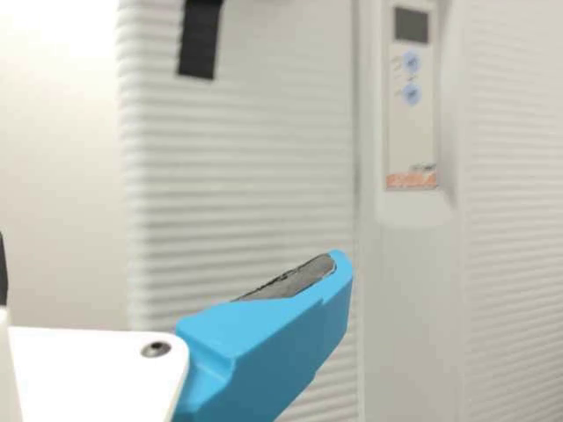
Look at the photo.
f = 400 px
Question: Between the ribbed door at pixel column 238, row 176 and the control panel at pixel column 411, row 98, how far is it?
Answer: The vector from the control panel at pixel column 411, row 98 to the ribbed door at pixel column 238, row 176 has a length of 4.2 in.

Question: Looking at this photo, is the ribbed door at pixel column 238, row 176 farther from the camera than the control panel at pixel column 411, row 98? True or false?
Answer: false

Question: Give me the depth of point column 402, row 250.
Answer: Point column 402, row 250 sits 8.7 in from the camera.

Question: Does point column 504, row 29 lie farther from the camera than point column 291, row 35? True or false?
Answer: true

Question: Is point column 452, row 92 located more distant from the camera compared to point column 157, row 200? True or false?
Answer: true

